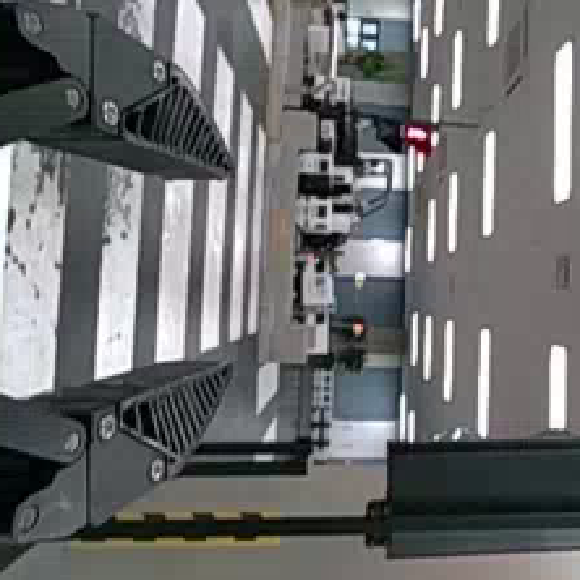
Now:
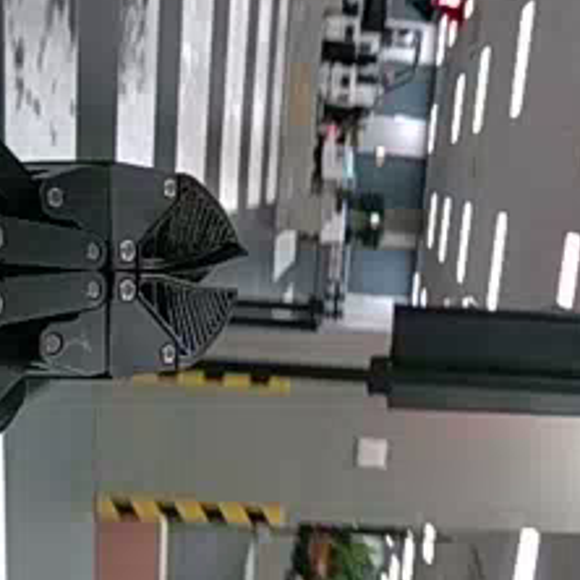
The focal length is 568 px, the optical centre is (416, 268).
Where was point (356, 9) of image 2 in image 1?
[329, 146]
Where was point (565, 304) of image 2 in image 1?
[559, 423]
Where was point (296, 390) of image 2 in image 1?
[286, 543]
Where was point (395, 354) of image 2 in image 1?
[392, 498]
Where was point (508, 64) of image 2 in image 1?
[476, 187]
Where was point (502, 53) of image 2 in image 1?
[470, 178]
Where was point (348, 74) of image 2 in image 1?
[324, 205]
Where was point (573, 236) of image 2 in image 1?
[557, 349]
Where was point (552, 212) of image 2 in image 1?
[534, 326]
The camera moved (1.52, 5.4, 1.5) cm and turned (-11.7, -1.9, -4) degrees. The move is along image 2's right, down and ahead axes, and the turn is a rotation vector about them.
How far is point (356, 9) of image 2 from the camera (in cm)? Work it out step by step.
Match in image 1: (329, 146)
Lens distortion: small
Without the rotation = (329, 146) rotated by (11.7, 1.9, 4) degrees = (356, 12)
Shift in y = 12 - 9 = 3 px, too small to triangulate
Depth by eye: about 743.1 cm
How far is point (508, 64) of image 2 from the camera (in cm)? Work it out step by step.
Match in image 1: (476, 187)
Lens distortion: small
Without the rotation = (476, 187) rotated by (11.7, 1.9, 4) degrees = (509, 68)
Shift in y = 68 - 64 = 4 px, too small to triangulate
Depth by eye: about 672.4 cm
